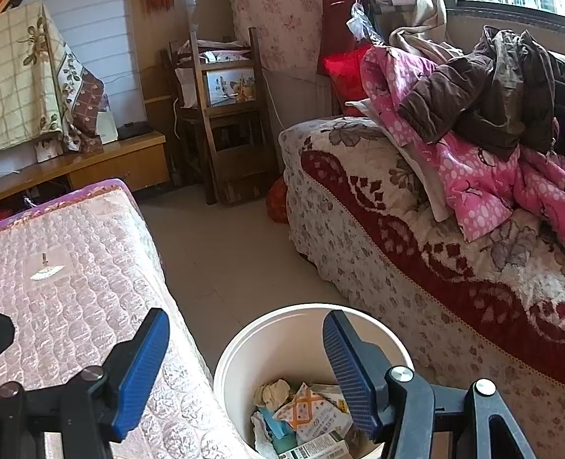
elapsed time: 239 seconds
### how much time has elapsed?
239 seconds have elapsed.

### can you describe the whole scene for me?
it's a lived-in room with a quilted surface on the left and a floral-covered piece of furniture on the right, piled with a pink blanket and dark clothing. a round, light-colored bin with some trash in it sits on the floor between them, and dark and blue gripper fingers show at the bottom. a wooden rack and a low wooden cabinet stand toward the back.

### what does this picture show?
it shows a cluttered room seen from behind dark and blue gripper fingers, with a pale bin of trash on the floor between two fabric-covered surfaces.

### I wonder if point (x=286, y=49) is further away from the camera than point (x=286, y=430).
yes

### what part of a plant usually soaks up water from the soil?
the roots usually soak up water from the soil.

